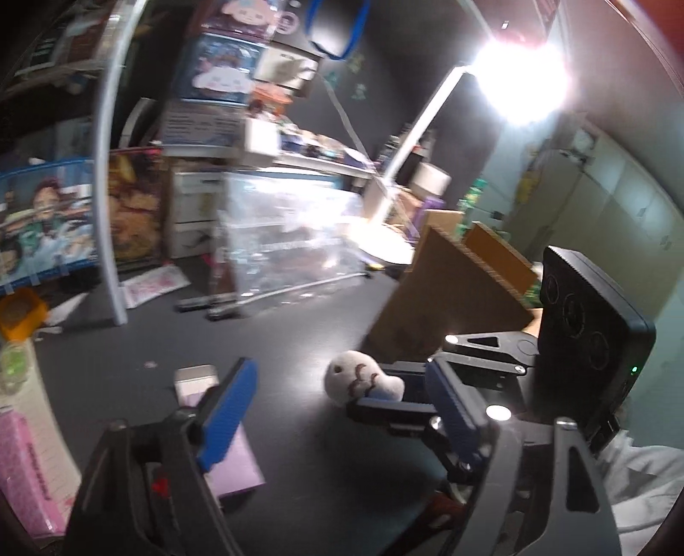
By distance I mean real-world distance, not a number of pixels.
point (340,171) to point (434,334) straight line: 0.278 metres
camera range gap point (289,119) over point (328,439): 0.211 metres
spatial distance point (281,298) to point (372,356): 0.136 metres
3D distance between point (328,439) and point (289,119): 0.525 metres
